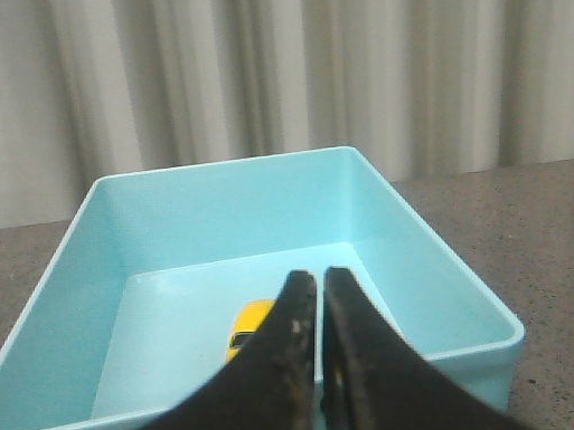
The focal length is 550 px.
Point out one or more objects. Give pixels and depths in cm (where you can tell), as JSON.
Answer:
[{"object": "yellow beetle", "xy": [250, 328]}, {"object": "box", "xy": [466, 280], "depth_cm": 30.3}]

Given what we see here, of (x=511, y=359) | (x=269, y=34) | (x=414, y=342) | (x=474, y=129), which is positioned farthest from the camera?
(x=474, y=129)

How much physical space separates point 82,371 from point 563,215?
50.9 centimetres

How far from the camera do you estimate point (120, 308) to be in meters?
0.487

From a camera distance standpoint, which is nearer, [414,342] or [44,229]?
[414,342]

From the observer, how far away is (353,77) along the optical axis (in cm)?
70.5

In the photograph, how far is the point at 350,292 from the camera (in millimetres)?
100

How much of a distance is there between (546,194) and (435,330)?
0.397m

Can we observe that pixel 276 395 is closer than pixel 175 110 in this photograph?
Yes

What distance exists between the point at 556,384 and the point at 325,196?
25.4 centimetres

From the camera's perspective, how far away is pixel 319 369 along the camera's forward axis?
256 mm

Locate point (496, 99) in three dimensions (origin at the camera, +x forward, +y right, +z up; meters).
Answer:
(0.701, 0.273, 0.150)

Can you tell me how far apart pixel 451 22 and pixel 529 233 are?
0.285m

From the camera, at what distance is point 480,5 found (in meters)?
0.659

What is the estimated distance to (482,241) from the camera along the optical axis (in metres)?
0.564

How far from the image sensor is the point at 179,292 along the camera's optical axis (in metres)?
0.505

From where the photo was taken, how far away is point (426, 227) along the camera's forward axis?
355mm

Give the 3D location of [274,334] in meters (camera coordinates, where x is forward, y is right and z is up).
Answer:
(0.085, -0.002, -0.018)
